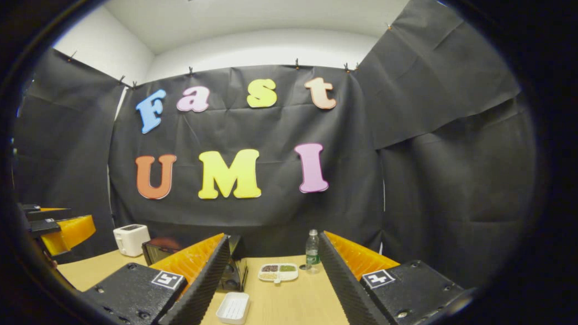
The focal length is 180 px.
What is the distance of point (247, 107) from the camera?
1.05m

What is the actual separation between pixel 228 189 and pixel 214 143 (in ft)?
1.04

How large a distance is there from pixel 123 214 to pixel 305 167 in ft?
3.75

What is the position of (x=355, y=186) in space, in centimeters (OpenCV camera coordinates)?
(39.7, 16.1, 100.2)

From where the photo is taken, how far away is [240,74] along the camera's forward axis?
1085 mm

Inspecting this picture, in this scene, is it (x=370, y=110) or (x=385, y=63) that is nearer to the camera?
(x=385, y=63)

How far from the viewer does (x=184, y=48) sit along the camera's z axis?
3.720 feet

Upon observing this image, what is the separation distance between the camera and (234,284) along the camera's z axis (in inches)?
16.75

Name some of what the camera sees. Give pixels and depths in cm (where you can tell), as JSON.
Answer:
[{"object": "divided dish", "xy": [279, 272], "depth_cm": 59.8}, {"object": "oven", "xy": [237, 267], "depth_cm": 44.7}, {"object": "empty white tray", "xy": [233, 307]}]

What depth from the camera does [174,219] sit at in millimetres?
806

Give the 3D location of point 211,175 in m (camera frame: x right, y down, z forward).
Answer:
(-0.438, 0.085, 0.936)

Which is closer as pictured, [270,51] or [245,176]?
[245,176]

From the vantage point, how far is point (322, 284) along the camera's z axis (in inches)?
19.59

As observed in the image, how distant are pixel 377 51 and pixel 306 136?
2.761 feet

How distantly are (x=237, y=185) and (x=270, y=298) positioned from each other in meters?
0.69

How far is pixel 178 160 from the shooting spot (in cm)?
89.8

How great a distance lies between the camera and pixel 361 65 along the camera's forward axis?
1.05m
